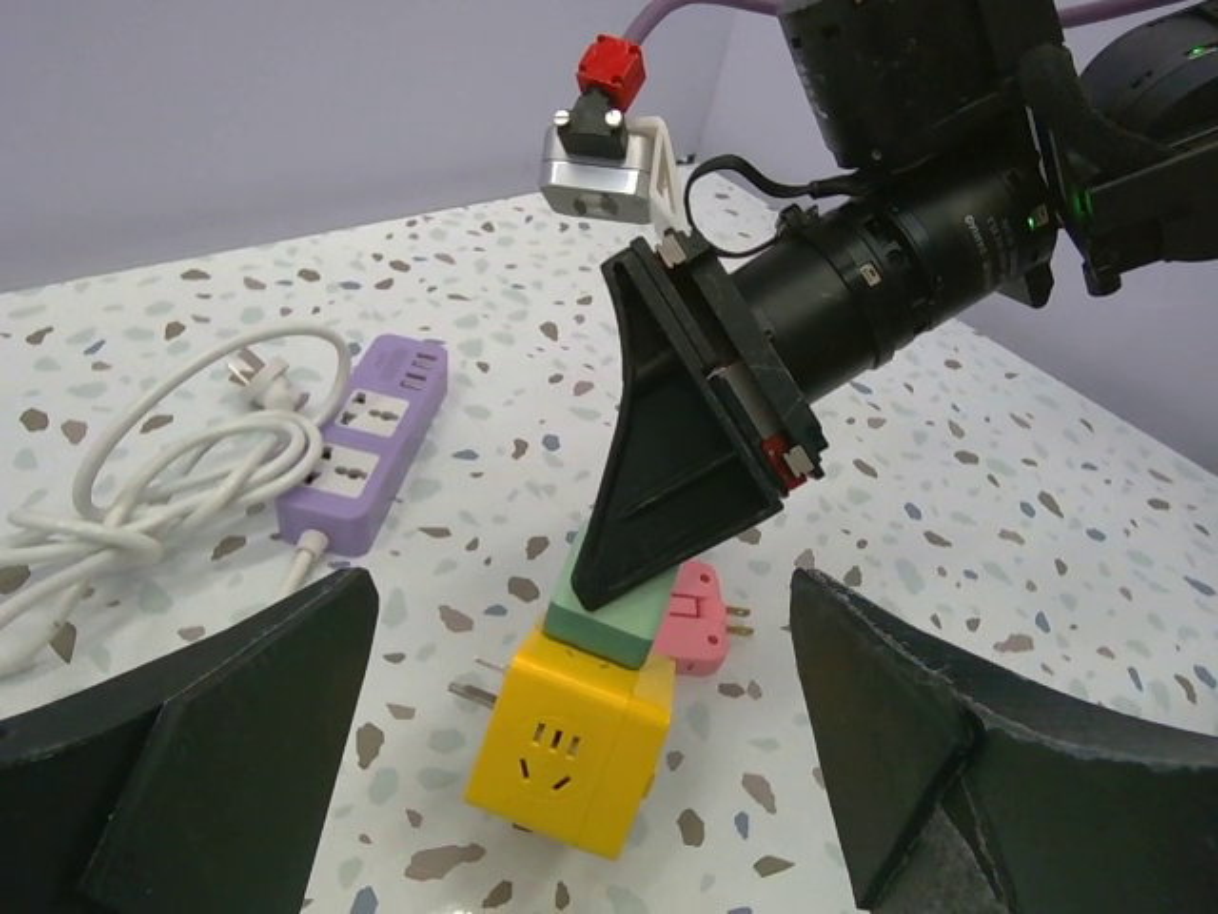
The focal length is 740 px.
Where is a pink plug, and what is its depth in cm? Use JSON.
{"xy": [695, 629], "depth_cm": 38.3}
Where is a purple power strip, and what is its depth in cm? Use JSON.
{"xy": [400, 381], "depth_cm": 45.2}
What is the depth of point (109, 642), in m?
0.33
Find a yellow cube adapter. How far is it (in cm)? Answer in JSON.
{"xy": [577, 732], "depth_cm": 25.0}
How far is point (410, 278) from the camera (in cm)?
58.9
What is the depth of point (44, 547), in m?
0.30
